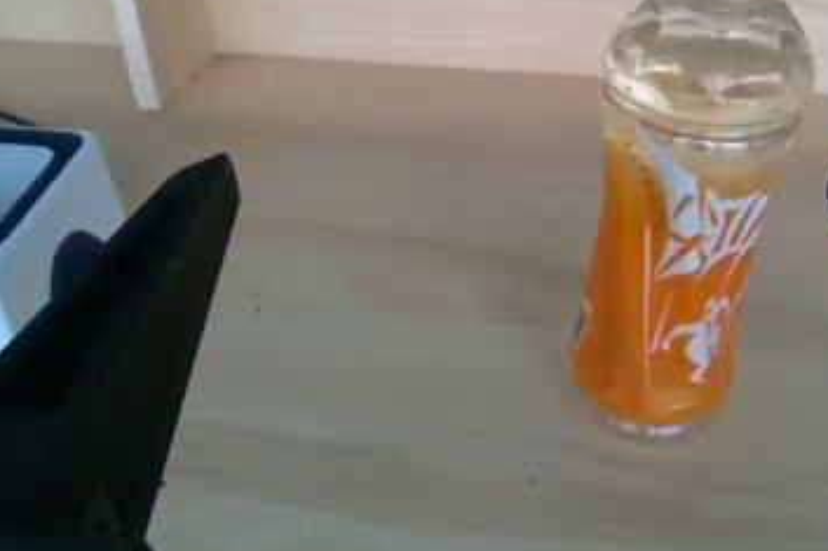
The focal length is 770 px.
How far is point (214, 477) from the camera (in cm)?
31.3
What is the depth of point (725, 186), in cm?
24.6
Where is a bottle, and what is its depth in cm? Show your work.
Location: (707, 87)
Opposite edges: (603, 112), (781, 161)
Span in pixels = √((781 − 603)² + (161 − 112)²) = 185 px
Real span ≈ 5.9 cm
Depth = focal length × real span ÷ span in pixels = 770 × 5.9 ÷ 185 = 24.6 cm
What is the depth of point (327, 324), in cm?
38.5
